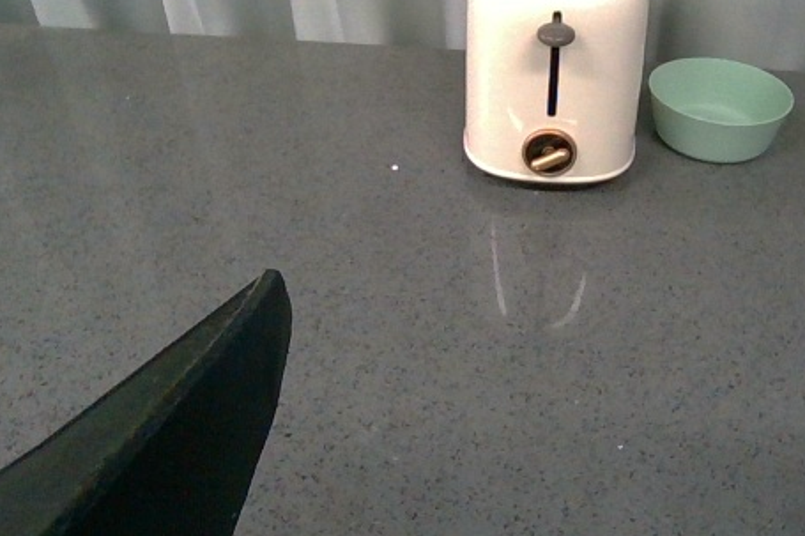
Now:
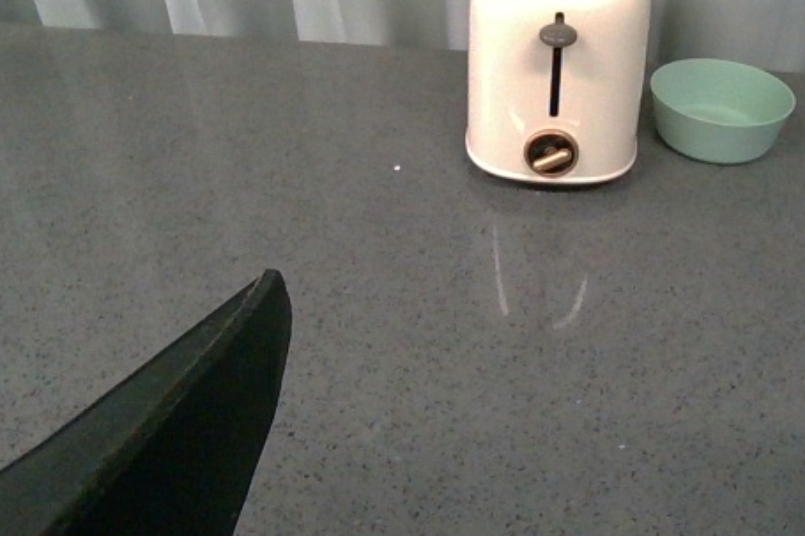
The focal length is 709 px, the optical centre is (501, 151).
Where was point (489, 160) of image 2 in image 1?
[487, 159]
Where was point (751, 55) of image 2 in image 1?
[749, 54]
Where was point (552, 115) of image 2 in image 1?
[550, 115]
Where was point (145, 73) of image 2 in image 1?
[143, 73]
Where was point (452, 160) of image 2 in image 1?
[449, 159]
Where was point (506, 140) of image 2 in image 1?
[505, 140]
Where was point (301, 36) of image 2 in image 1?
[299, 35]
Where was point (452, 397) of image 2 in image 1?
[449, 397]
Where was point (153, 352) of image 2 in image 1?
[150, 353]
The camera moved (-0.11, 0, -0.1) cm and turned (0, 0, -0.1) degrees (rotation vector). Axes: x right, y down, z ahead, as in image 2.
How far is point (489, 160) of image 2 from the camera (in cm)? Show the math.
Same point in image 1: (487, 159)
Lens distortion: small
With the camera's turn undone = (487, 159) rotated by (0, 0, 0.1) degrees = (487, 159)
Parallax in x = 487 - 489 = -2 px, too small to triangulate
Estimated depth ≈ 53.2 cm
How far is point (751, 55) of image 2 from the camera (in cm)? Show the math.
Same point in image 1: (749, 54)
Lens distortion: small
With the camera's turn undone = (749, 54) rotated by (0, 0, 0.1) degrees = (749, 54)
Parallax in x = 749 - 751 = -2 px, too small to triangulate
Estimated depth ≈ 73.5 cm
